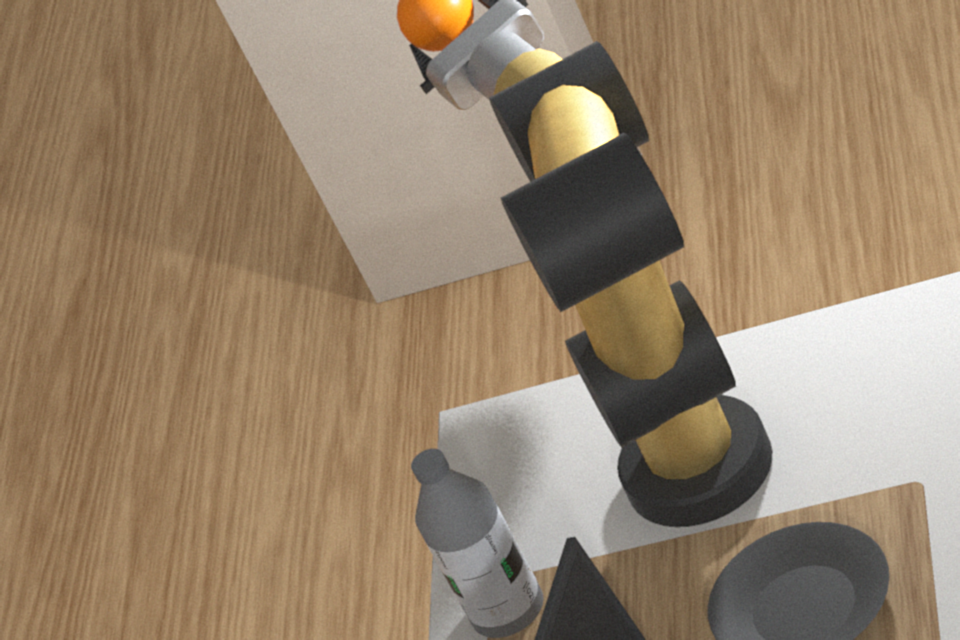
What's the camera depth reading for the bottle at (474, 548) in m? Round it. Leave out the unit.
2.4
What's the z-distance of the plate at (800, 585) from the camera in m? Round it. Leave out the unit.
2.4
I'd like the distance from the camera to the spot at (802, 602). Measure in m. Round it. Leave out the unit.
2.4
